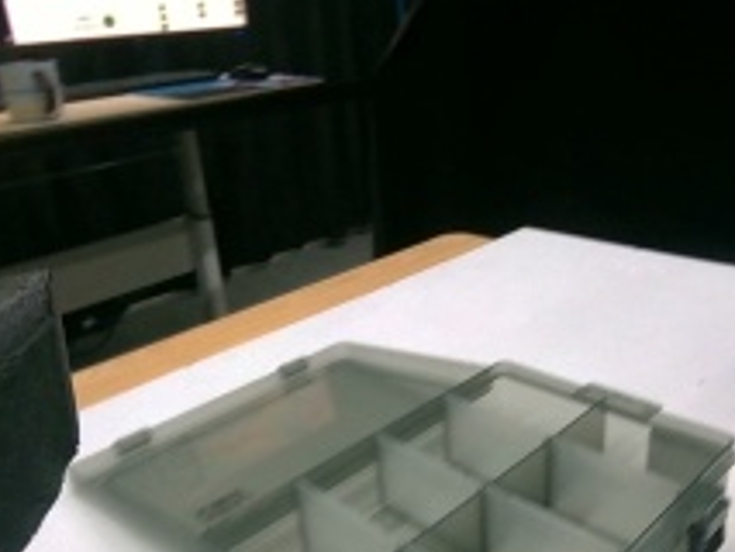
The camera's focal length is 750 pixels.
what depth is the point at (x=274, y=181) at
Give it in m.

2.77

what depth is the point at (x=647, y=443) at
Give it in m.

0.35

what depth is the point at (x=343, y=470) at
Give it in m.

0.34

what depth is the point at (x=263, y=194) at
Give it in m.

2.75

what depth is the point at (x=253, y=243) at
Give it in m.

2.76

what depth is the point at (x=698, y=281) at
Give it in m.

0.61

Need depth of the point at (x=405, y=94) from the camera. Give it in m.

1.55

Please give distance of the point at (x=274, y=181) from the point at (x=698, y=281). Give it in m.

2.27

